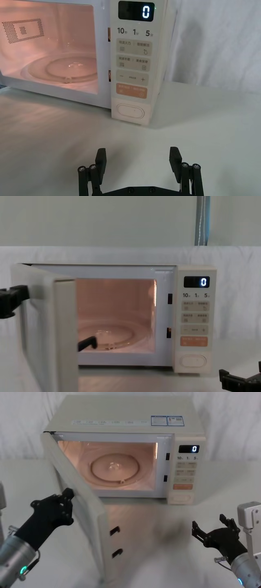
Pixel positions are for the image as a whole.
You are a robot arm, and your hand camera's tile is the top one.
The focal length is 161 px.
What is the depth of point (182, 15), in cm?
51.0
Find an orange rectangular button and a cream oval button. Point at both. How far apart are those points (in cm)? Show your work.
Orange rectangular button: pixel (132, 90), depth ≈ 29.5 cm
Cream oval button: pixel (129, 110), depth ≈ 32.0 cm
Offset across the image ≈ 3.8 cm
Depth offset = 32.0 - 29.5 = 2.5 cm
Total distance = √(offset across the image² + depth offset²) = √(3.8² + 2.5²) = 4.5 cm
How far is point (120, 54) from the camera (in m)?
0.267
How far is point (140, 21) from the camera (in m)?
0.232
